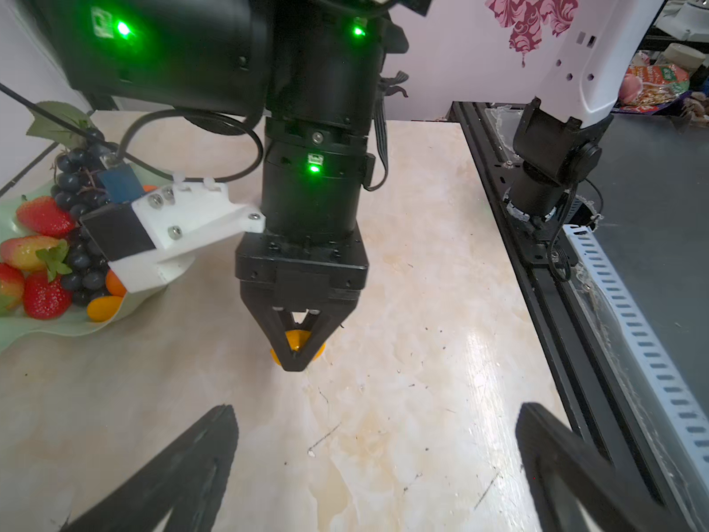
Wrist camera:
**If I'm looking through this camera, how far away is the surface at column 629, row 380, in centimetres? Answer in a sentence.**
Relative to the camera, the surface at column 629, row 380 sits at a depth of 28.1cm.

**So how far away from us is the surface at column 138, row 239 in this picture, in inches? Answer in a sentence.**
The distance between the lens and the surface at column 138, row 239 is 6.6in.

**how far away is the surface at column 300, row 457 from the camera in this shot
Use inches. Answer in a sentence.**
From the lens, the surface at column 300, row 457 is about 10.2in away.

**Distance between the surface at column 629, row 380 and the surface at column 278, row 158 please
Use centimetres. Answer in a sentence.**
As the crow flies, the surface at column 629, row 380 to the surface at column 278, row 158 is 37.2cm.

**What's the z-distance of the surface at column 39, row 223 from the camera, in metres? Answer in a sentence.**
Seen from the camera, the surface at column 39, row 223 lies at a depth of 0.328m.

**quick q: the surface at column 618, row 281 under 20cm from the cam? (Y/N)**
N

